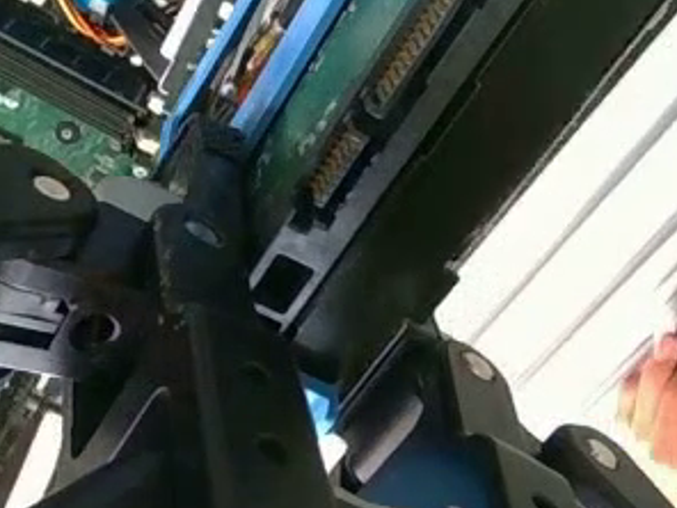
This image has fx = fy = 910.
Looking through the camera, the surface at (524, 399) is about 523 millimetres away.
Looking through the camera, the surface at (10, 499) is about 448 millimetres away.
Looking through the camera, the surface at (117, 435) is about 97 millimetres away.
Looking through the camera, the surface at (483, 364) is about 128 millimetres away.
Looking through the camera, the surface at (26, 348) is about 105 millimetres away.
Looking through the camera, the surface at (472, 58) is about 119 millimetres away.
